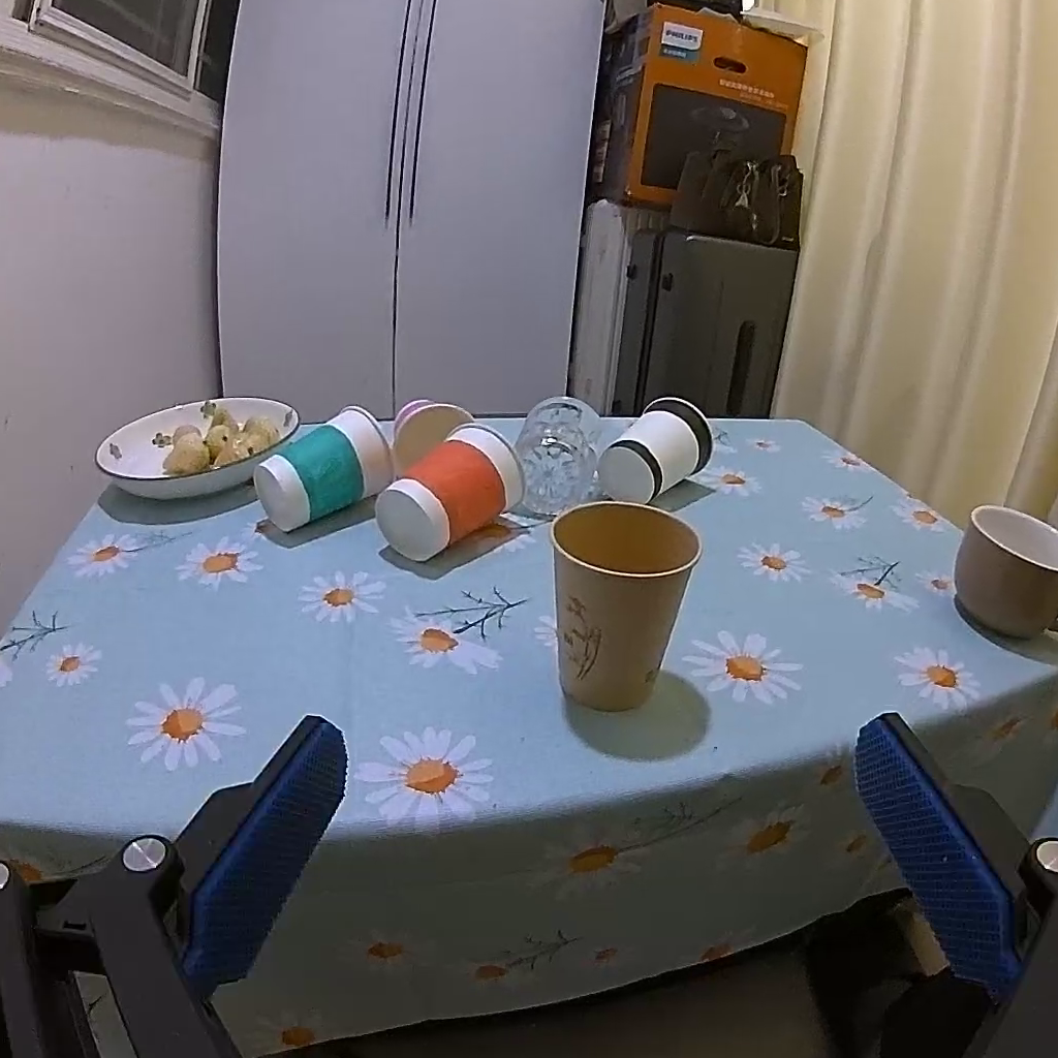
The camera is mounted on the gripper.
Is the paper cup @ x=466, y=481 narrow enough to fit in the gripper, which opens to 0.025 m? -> nope
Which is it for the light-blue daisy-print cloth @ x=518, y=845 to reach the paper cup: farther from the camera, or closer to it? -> farther
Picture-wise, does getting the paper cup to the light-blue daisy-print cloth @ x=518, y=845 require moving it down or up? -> down
